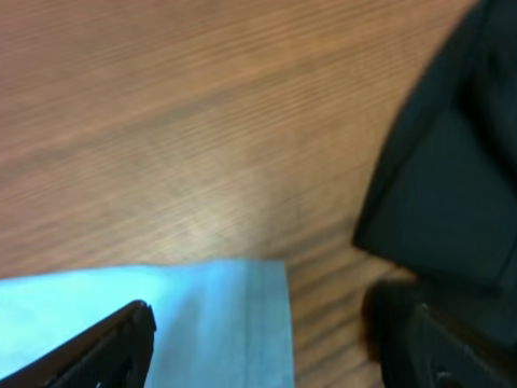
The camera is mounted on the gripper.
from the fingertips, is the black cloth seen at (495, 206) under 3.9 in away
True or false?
False
